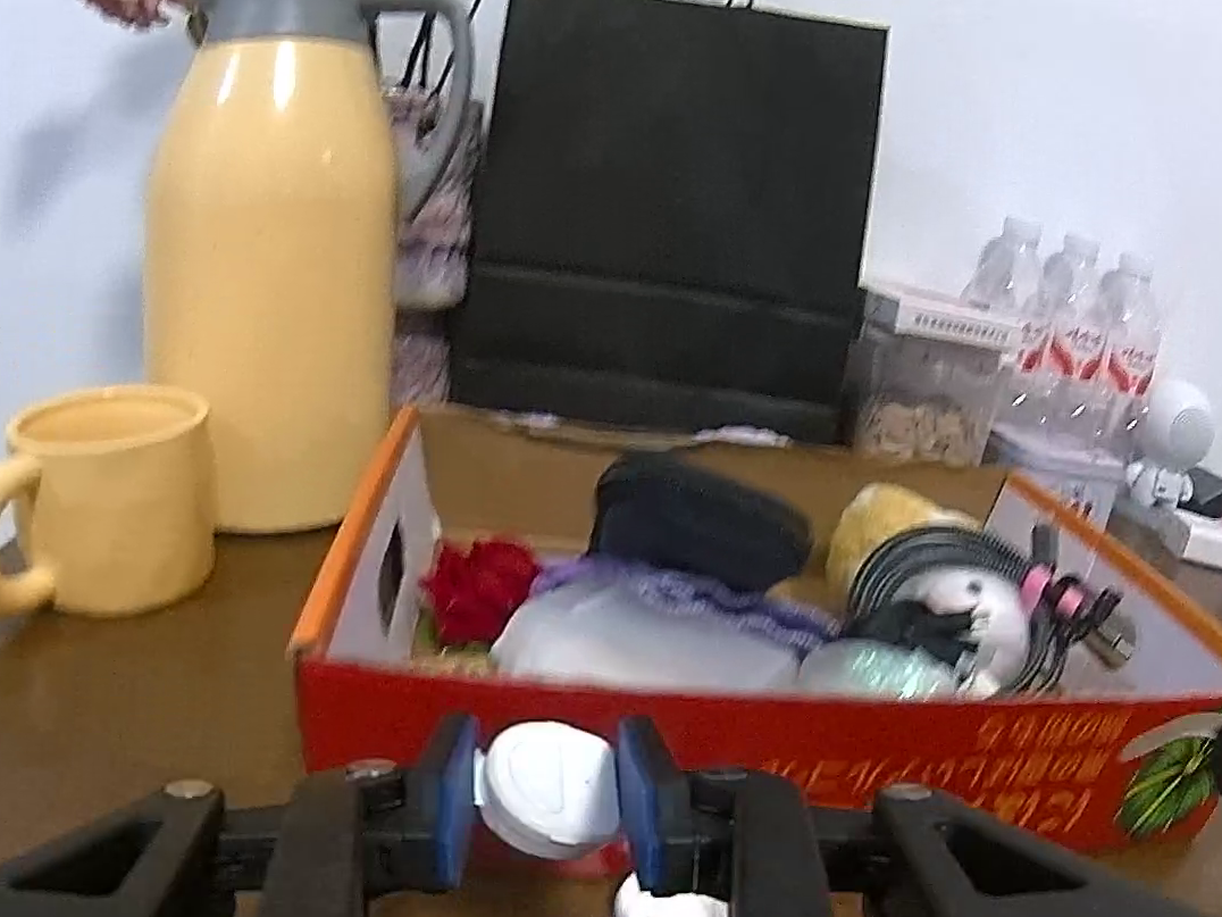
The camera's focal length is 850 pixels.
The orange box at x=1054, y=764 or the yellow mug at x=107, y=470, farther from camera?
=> I'd go with the yellow mug.
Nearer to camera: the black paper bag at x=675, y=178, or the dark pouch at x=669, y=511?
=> The dark pouch is in front.
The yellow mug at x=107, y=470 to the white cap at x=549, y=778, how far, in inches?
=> roughly 9.7 in
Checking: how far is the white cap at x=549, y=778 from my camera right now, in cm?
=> Looks like 14.0 cm.
